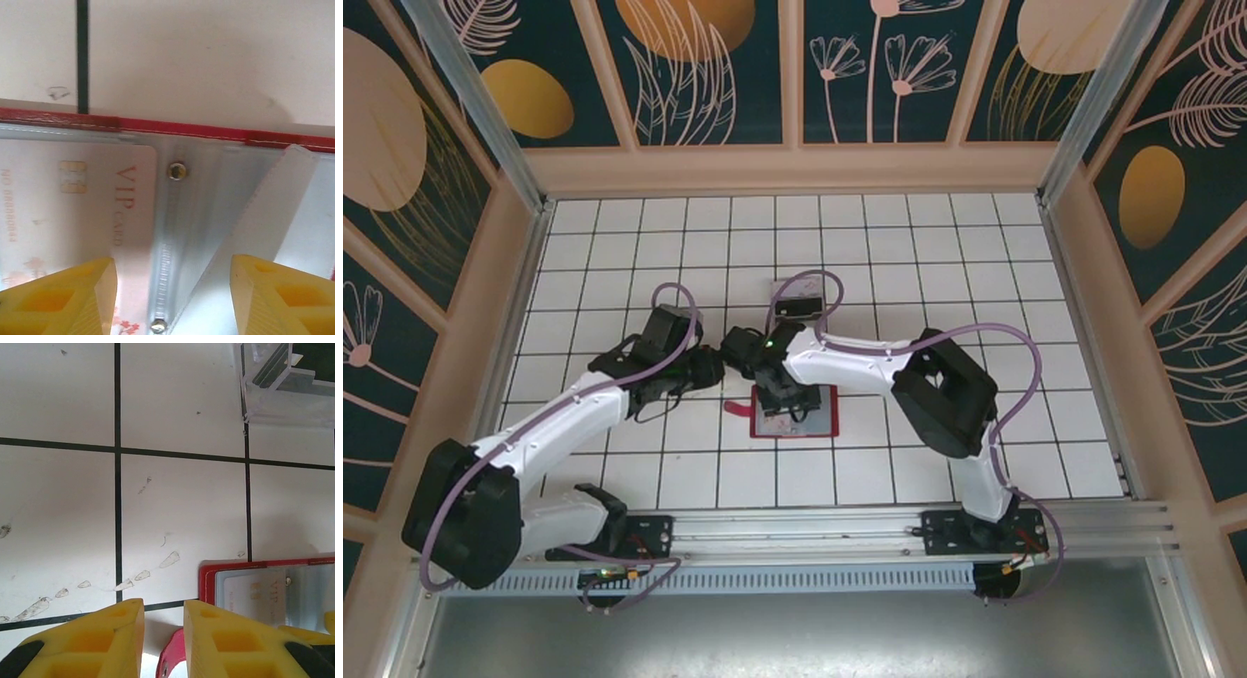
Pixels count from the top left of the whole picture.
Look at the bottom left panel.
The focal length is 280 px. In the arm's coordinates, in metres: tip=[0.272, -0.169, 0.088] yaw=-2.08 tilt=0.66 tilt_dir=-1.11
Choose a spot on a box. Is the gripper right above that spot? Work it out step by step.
Box: at (294, 395)
Going straight down, the gripper lands at: (110, 576)
Offset right in the picture ≈ 0.124 m
Offset up in the picture ≈ 0.123 m
Picture right, in the arm's axes = (cos(yaw), sin(yaw)) = (cos(-2.08), sin(-2.08)) = (-0.487, -0.873)
Picture up, in the arm's axes = (-sin(yaw), cos(yaw)) = (0.873, -0.487)
Move = offset right * picture right + offset up * picture up = 0.124 * (-0.487, -0.873) + 0.123 * (0.873, -0.487) = (0.047, -0.168) m
New position = tip + move = (0.272, -0.169) + (0.047, -0.168) = (0.319, -0.337) m
Length of the move = sqrt(0.047^2 + (-0.168)^2) = 0.174 m
Lined up (within 0.02 m)? 0.174 >= 0.02, so no
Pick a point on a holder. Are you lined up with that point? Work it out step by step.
Holder: at (207, 584)
Going straight down, the gripper lands at: (110, 576)
Offset right in the picture ≈ 0.064 m
Offset up in the picture ≈ -0.009 m
Picture right, in the arm's axes = (cos(yaw), sin(yaw)) = (cos(-2.08), sin(-2.08)) = (-0.487, -0.873)
Picture up, in the arm's axes = (-sin(yaw), cos(yaw)) = (0.873, -0.487)
Move = offset right * picture right + offset up * picture up = 0.064 * (-0.487, -0.873) + (-0.009) * (0.873, -0.487) = (-0.039, -0.051) m
New position = tip + move = (0.272, -0.169) + (-0.039, -0.051) = (0.233, -0.220) m
Length of the move = sqrt((-0.039)^2 + (-0.051)^2) = 0.064 m
Lined up (within 0.02 m)? 0.064 >= 0.02, so no
